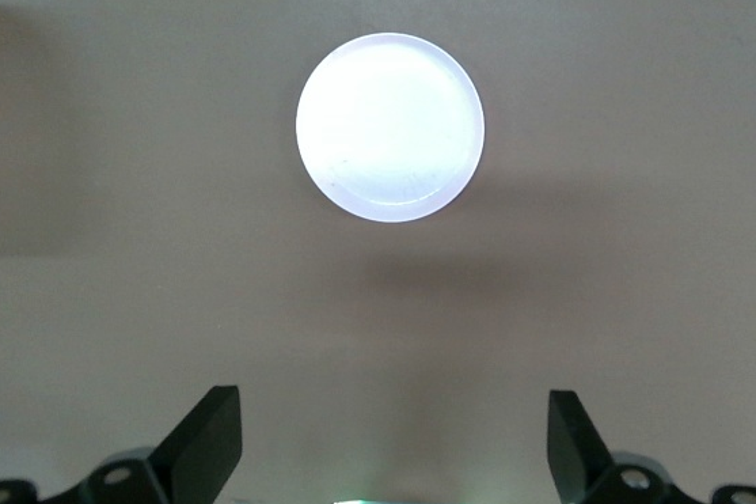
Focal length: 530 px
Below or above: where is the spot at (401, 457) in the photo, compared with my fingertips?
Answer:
below
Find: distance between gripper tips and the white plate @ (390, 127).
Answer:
15.5in
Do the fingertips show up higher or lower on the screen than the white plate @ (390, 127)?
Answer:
lower
